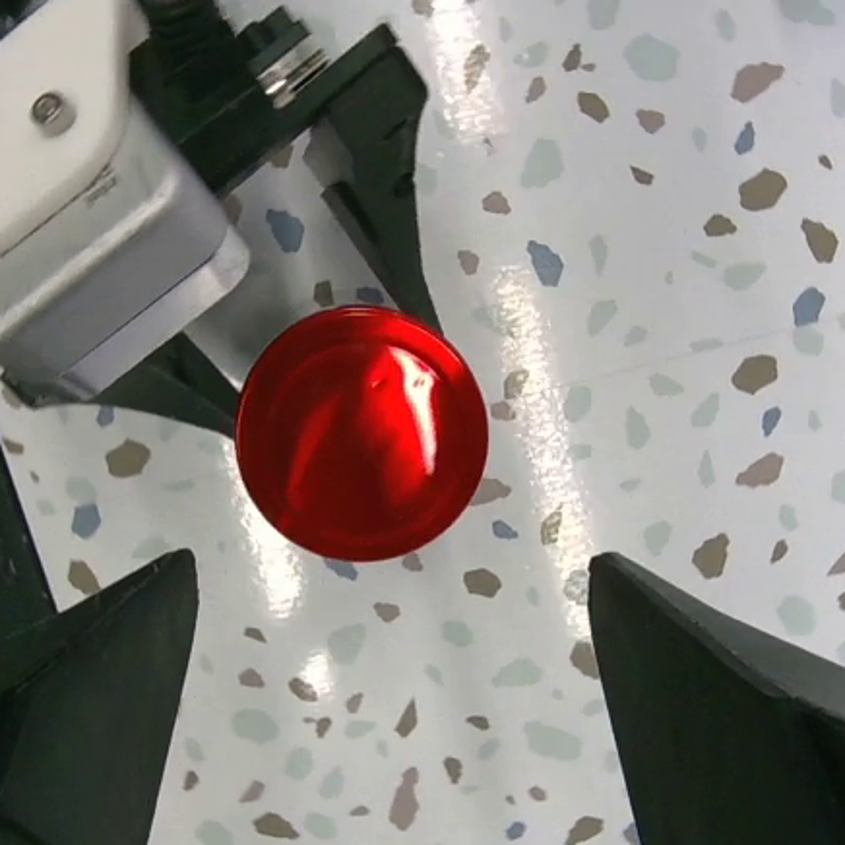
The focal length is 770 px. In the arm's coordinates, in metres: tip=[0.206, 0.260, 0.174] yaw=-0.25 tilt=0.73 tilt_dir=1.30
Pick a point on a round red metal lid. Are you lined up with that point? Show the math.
Round red metal lid: at (363, 427)
Spot straight below the gripper: (388, 524)
Offset right in the picture ≈ -0.006 m
Offset up in the picture ≈ 0.024 m
Picture right, in the arm's axes = (cos(yaw), sin(yaw)) = (cos(-0.25), sin(-0.25)) = (0.969, -0.247)
Picture up, in the arm's axes = (-sin(yaw), cos(yaw)) = (0.247, 0.969)
Move = offset right · picture right + offset up · picture up = -0.006 · (0.969, -0.247) + 0.024 · (0.247, 0.969) = (0.000, 0.025) m
New position = tip + move = (0.206, 0.260) + (0.000, 0.025) = (0.206, 0.285) m
Length of the move = √(0.000² + 0.025²) = 0.025 m
Lined up (within 0.02 m)? 0.025 ≥ 0.02, so no
